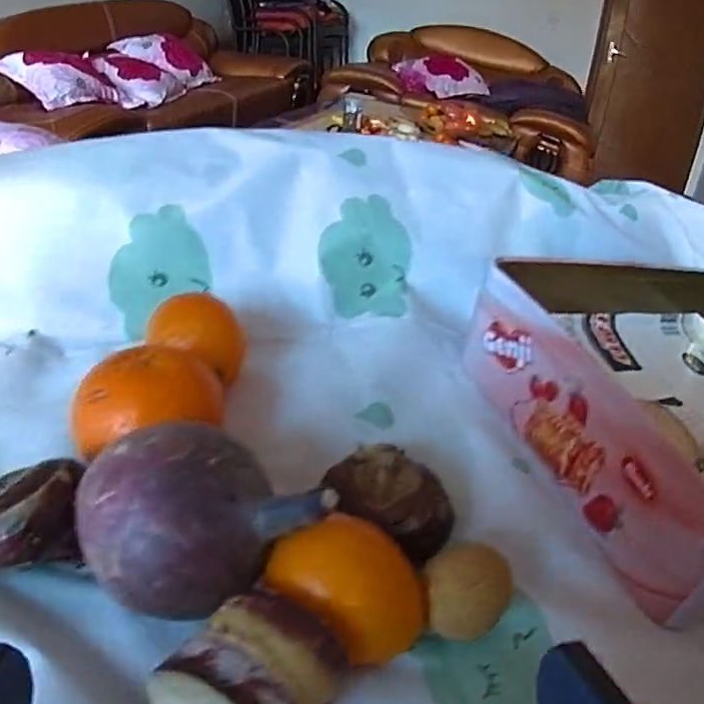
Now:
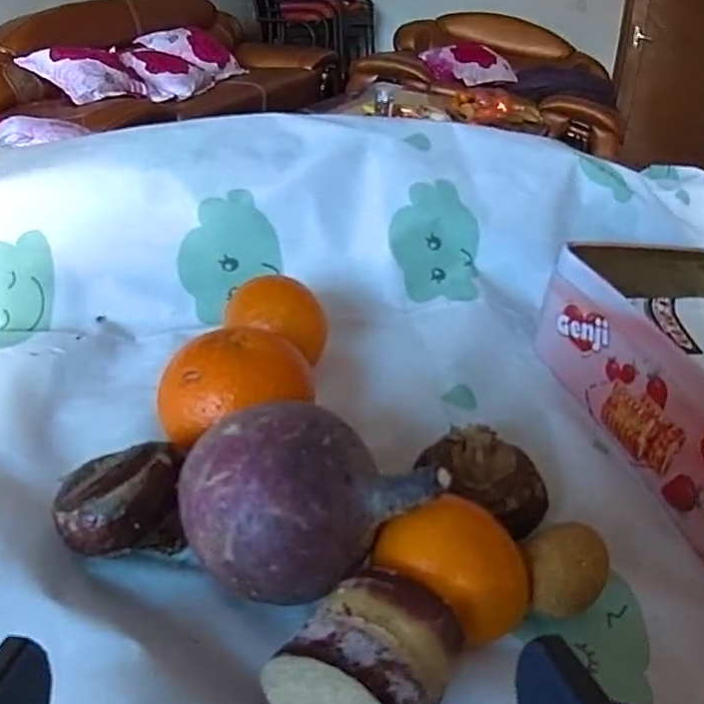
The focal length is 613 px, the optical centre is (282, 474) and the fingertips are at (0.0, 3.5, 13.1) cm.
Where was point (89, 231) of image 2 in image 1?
[22, 246]
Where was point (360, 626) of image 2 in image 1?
[233, 644]
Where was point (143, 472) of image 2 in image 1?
[43, 489]
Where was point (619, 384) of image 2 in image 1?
[542, 402]
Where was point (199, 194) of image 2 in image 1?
[131, 210]
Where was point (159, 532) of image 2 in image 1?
[62, 546]
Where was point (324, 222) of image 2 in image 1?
[254, 238]
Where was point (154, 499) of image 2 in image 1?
[53, 515]
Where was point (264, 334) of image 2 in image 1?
[176, 352]
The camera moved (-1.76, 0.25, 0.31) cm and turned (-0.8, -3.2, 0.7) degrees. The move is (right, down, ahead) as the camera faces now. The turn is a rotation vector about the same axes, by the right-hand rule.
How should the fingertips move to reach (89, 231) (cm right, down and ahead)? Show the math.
Same point in image 1: (22, 246)
Lens distortion: too large to triangulate
Depth ≈ 23.8 cm
Right of the camera ≈ -8.2 cm
Down from the camera ≈ -10.4 cm
From the fingertips = (right, down, depth) - fingertips = (-8.2, -10.4, 23.8) - (0.0, 3.5, 13.1) = (-8.2, -13.9, 10.7) cm
Between the fingers? no
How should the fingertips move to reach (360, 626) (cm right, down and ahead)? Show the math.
Same point in image 1: (233, 644)
Lens distortion: small
With the camera's turn undone = (233, 644) rotated by (0.8, 3.2, -0.7) degrees = (269, 635)
Disparity in x = 269 - 360 = -91 px
Pixels from centre = 269 - 282 = -13 px
Depth = (focal length · move right - pixels from centre · move ahead) / disparity = (613 · (-1.76) - (-13) · 0.31) / (-91) = (-1078.88 - (-4.03)) / (-91) = -1074.85 / (-91) = 11.8 cm
Right of the camera = (x - centre x) · depth / focal length = (360 - 282) · 11.8 / 613 = 1.5 cm
Down from the camera = (y - centre y) · depth / focal length = (626 - 474) · 11.8 / 613 = 2.9 cm
From the fingertips = (right, down, depth) - fingertips = (1.5, 2.9, 11.8) - (0.0, 3.5, 13.1) = (1.5, -0.6, -1.3) cm
Between the fingers? yes
